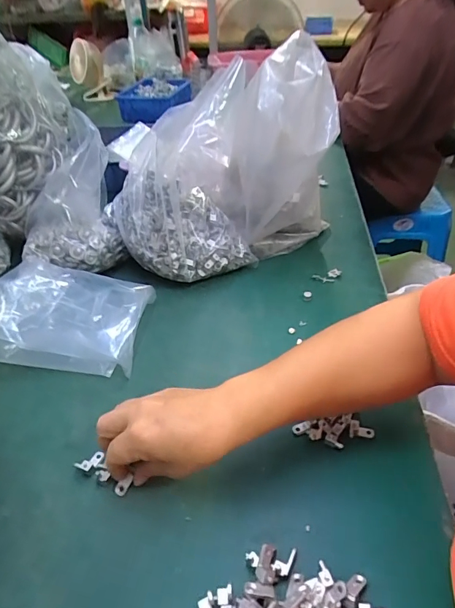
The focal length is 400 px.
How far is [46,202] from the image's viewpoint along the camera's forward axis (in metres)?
0.58

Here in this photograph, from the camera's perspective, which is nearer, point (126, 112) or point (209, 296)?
point (209, 296)

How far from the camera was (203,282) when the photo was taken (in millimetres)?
581

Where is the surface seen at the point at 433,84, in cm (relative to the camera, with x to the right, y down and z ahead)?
(42.2, -44.8, 81.5)

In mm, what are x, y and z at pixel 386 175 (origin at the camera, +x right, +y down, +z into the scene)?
(396, -318, 993)

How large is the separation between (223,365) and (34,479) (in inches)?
8.73

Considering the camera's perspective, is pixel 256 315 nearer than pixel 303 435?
No

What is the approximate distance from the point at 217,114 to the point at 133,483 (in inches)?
16.31

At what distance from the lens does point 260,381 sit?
328mm

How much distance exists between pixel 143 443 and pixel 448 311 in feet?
0.80

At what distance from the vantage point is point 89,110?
149.7 cm

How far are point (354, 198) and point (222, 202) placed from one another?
284 mm

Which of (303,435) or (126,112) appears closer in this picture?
(303,435)

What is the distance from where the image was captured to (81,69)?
4.720 ft

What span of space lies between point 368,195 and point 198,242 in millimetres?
672

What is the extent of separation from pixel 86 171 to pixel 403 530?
554 mm

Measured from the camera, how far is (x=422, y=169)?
1.00 meters

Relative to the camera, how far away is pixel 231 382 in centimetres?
34.0

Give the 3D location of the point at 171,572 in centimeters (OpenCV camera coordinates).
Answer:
(-4.2, 20.3, 30.2)

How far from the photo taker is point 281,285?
1.815ft

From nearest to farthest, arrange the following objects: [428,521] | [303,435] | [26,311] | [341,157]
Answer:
[428,521] → [303,435] → [26,311] → [341,157]

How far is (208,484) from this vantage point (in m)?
0.35

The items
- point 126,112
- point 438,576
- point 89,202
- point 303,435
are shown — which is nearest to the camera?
point 438,576
